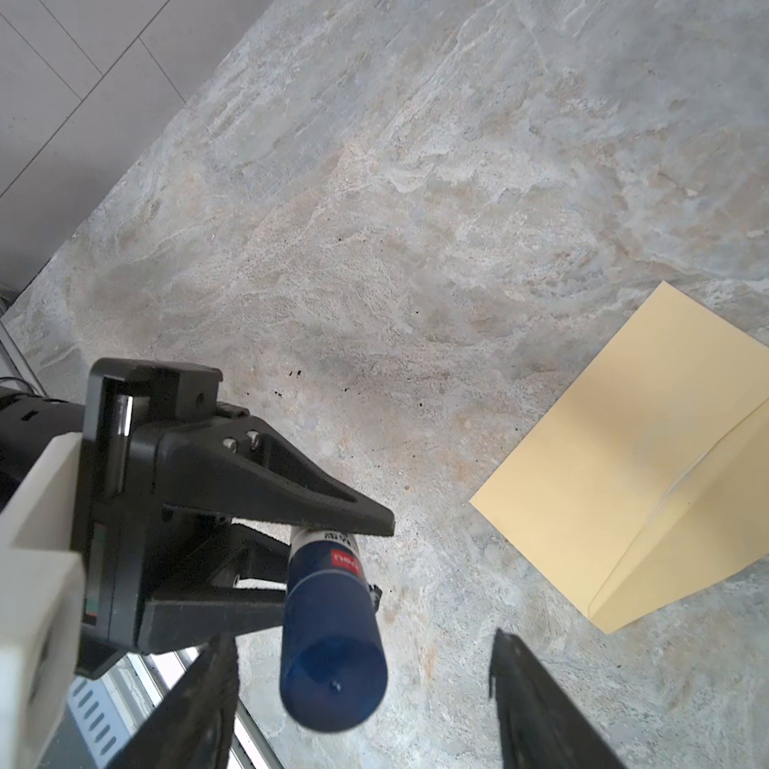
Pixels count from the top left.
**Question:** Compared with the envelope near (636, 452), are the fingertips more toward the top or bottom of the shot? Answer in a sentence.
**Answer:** The fingertips are closer to the bottom edge than the envelope near (636, 452).

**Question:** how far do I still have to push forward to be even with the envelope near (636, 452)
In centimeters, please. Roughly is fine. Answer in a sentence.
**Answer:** The envelope near (636, 452) lies ahead of the gripper tips, along the gripper axis, by 21 cm.

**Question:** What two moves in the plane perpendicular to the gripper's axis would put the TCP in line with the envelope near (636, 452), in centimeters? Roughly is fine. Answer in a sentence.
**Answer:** The sideways and vertical offset from the gripper's axis to the envelope near (636, 452) is 20 cm right and 8 cm down.

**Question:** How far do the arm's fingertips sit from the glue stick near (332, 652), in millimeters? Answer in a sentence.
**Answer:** The glue stick near (332, 652) lies roughly 6 mm from the fingertips.

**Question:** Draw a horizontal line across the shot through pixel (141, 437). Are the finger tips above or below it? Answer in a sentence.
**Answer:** In the shot, the finger tips are below pixel (141, 437).

